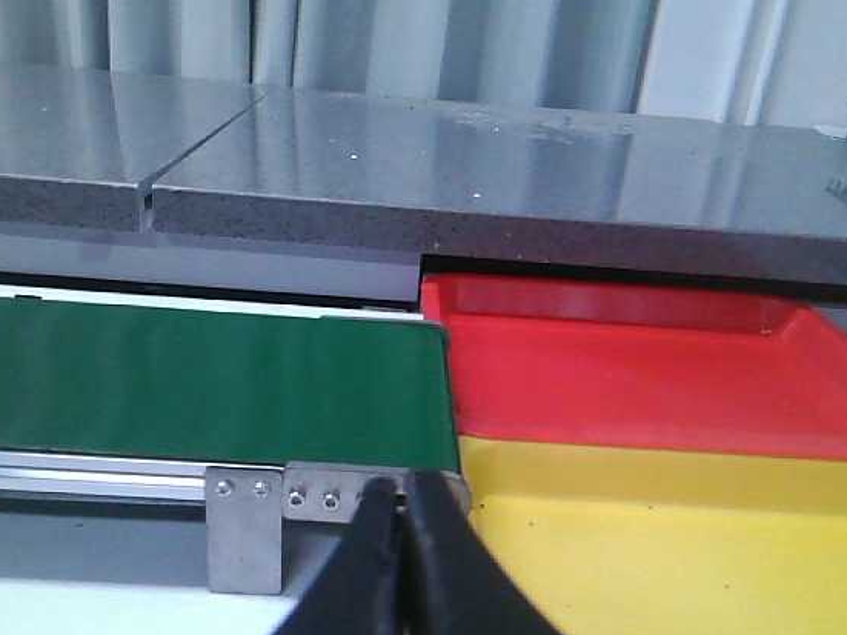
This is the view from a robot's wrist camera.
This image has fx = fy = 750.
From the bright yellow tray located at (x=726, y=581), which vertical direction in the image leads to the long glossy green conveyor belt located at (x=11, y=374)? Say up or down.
Up
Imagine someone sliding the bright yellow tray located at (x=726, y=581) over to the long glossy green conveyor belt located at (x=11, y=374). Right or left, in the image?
Left
